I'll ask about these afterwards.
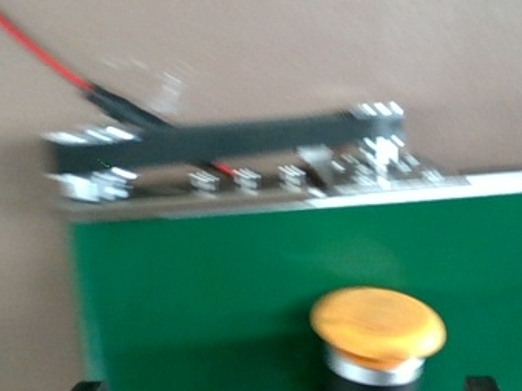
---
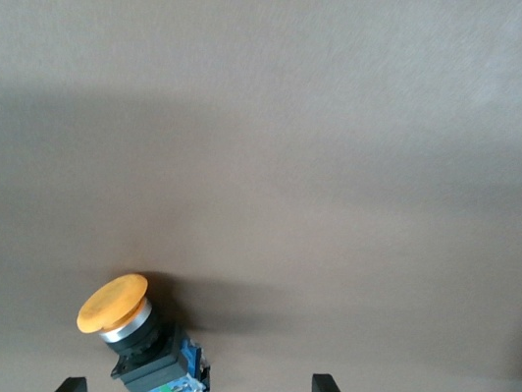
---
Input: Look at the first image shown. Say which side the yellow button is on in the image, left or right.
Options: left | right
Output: right
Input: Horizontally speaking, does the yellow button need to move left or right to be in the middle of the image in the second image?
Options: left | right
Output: right
